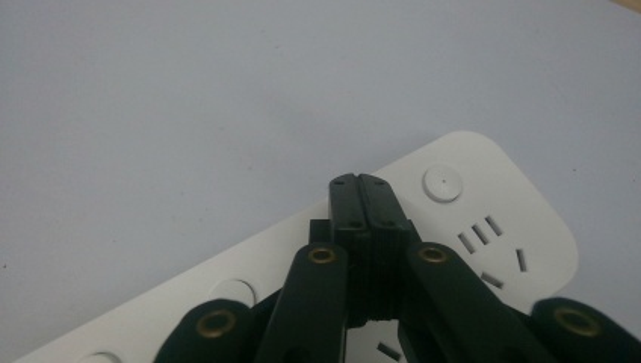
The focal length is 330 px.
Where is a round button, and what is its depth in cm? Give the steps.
Position in the image: (440, 182)
Endpoints: (424, 183), (461, 183)
Span in pixels = 461 - 424 = 37 px
Actual span: about 1.5 cm
Depth = focal length * actual span / span in pixels = 330 * 1.5 / 37 = 13.4 cm
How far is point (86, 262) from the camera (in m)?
0.135
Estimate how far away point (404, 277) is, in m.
0.071
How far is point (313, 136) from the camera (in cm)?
16.5
